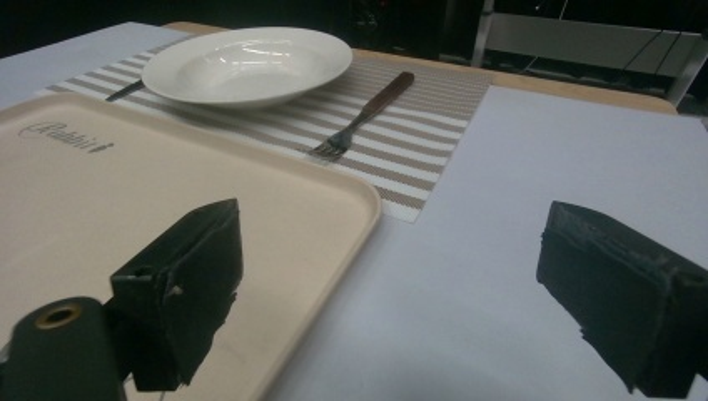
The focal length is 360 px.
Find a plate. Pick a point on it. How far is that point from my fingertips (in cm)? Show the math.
Where the fingertips would meet: at (382, 221), depth ~ 11.2 cm
Plate: at (242, 69), depth ~ 42.9 cm
Ahead = object depth - fingertip depth = 42.9 - 11.2 = 31.7 cm
Right of the fingertips ~ -14.0 cm
Down from the fingertips ~ -16.2 cm
Total distance = sqrt(ahead**2 + right**2 + down**2) = sqrt(31.7**2 + (-14.0)**2 + (-16.2)**2) = 38.3 cm
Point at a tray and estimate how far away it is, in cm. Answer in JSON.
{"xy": [109, 169], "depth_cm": 28.6}
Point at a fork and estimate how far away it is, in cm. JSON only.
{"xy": [333, 147], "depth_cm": 30.8}
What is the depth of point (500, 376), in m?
0.16
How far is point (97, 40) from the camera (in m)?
0.54
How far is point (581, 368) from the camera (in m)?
0.17
